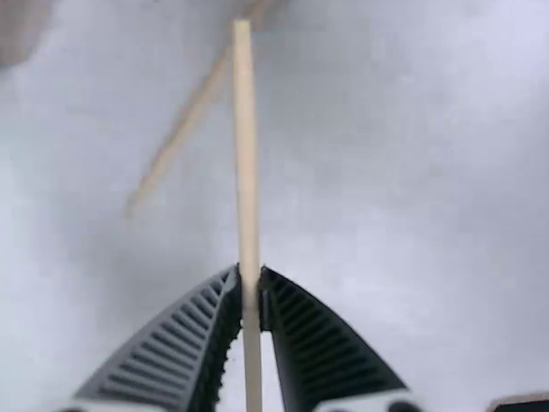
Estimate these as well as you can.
depth to point (x=137, y=397): 83 millimeters.
distance to point (x=51, y=311) minus distance to point (x=382, y=226): 35 millimeters.
est. distance point (x=382, y=226) to point (x=10, y=323): 211 millimeters.
point (x=491, y=135)–point (x=51, y=311) distance: 233 millimeters.
point (x=10, y=323) distance to camera: 230 millimeters.
camera range to point (x=491, y=135): 169 millimeters.
